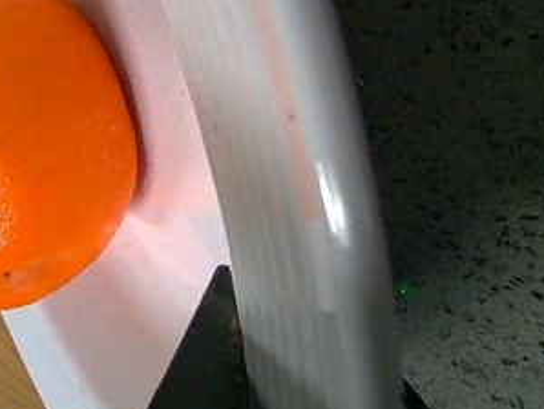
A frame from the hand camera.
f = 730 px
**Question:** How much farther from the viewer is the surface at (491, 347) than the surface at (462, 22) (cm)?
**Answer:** 3.4 cm

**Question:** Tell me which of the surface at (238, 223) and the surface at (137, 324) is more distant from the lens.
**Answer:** the surface at (137, 324)

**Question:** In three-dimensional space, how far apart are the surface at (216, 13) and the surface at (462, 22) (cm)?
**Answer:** 6.6 cm

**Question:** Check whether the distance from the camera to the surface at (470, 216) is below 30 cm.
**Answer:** yes

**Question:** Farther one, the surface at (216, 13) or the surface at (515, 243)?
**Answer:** the surface at (515, 243)

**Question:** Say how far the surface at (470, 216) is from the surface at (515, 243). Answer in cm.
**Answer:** 0.9 cm

